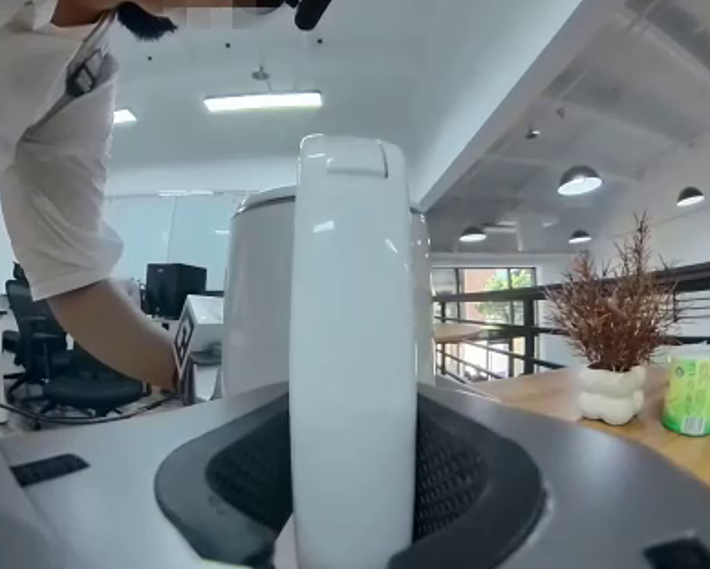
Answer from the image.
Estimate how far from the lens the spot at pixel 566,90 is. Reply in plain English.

The distance from the camera to the spot at pixel 566,90 comes out to 2.49m.

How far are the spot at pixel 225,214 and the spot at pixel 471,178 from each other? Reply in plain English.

Going straight from the spot at pixel 225,214 to the spot at pixel 471,178 covers 4.41m.

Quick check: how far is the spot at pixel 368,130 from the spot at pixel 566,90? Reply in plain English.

In the real scene, the spot at pixel 368,130 and the spot at pixel 566,90 are separated by 2.79m, point to point.

